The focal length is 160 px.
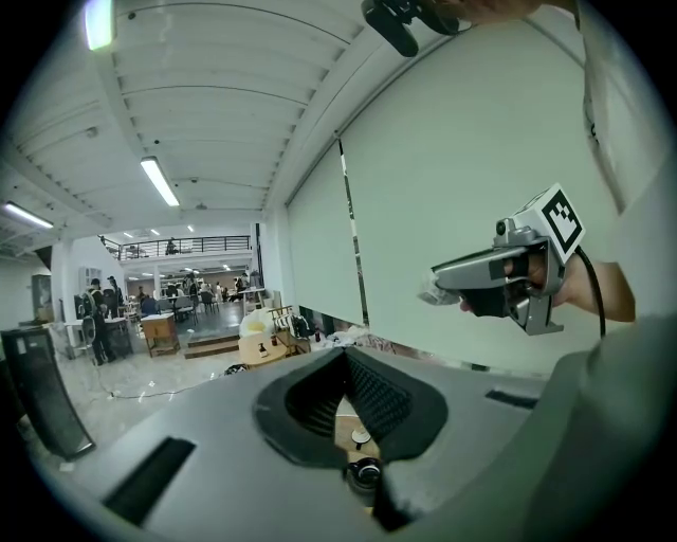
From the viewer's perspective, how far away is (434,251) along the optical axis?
0.80 metres

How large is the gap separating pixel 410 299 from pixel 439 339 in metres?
0.29

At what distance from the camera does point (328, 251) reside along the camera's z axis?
1.67 meters

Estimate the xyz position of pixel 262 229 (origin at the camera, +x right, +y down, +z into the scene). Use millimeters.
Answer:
(-2083, -1063, 3970)

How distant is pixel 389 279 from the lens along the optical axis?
1.07 metres

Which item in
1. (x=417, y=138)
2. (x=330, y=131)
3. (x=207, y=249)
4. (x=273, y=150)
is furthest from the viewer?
(x=207, y=249)

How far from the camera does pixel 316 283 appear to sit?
195.6 cm

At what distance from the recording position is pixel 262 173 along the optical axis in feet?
7.03

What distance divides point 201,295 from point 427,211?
20.261ft

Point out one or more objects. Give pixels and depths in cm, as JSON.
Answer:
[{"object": "tea bag", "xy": [436, 290], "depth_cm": 17.6}]

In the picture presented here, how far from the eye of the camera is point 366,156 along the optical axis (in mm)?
1107

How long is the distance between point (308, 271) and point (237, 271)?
15.148 ft

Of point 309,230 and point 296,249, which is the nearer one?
point 309,230

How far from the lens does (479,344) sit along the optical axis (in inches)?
24.04

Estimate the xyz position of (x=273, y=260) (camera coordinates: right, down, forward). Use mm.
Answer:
(-1335, -156, 3033)

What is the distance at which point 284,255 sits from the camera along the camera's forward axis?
104.64 inches

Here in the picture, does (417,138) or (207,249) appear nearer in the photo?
(417,138)

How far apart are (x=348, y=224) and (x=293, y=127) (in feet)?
4.46
